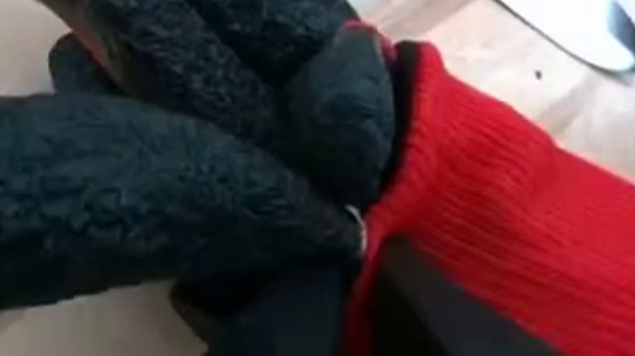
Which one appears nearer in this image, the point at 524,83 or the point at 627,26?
the point at 524,83

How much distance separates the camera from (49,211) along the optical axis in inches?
2.81

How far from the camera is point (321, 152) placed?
0.095m

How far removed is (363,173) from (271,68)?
0.021m

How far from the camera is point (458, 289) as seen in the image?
0.279 ft

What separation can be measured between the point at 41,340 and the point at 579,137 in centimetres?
15.8

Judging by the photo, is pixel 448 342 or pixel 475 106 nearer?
pixel 448 342

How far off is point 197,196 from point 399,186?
3.3 cm

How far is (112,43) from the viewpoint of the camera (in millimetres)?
92

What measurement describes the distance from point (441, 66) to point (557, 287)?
1.56 inches

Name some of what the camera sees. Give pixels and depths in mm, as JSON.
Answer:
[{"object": "red cuff", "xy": [380, 194], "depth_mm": 102}]

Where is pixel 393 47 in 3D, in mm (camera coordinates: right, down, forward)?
(12, -22, 113)

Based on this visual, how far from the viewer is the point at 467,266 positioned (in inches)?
4.19

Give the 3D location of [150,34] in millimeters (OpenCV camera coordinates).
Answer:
(-23, -20, 92)

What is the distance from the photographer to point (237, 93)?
96 mm

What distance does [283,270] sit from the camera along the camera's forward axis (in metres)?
0.093

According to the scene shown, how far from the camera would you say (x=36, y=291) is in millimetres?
74

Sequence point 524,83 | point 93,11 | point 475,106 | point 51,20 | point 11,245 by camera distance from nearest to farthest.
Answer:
point 11,245 < point 93,11 < point 475,106 < point 51,20 < point 524,83
